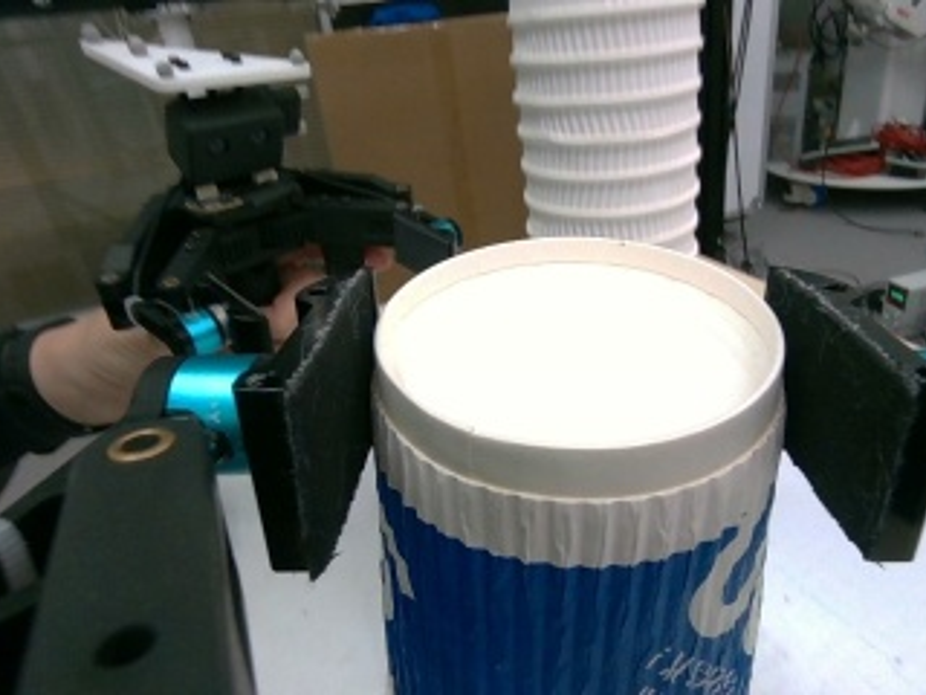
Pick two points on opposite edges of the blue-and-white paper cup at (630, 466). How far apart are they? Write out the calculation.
Physical span ≈ 5.4 cm
Endpoints: (380, 466), (774, 466)
Span in pixels = 774 - 380 = 394 px
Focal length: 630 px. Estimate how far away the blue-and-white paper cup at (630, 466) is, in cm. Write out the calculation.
Distance = focal length * physical span / span in pixels = 630 * 5.4 / 394 = 8.6 cm
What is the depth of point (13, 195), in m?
2.11
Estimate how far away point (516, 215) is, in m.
2.02
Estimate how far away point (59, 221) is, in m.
2.20
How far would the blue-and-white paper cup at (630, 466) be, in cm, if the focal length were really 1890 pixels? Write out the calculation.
Distance = focal length * physical span / span in pixels = 1890 * 5.4 / 394 = 25.9 cm
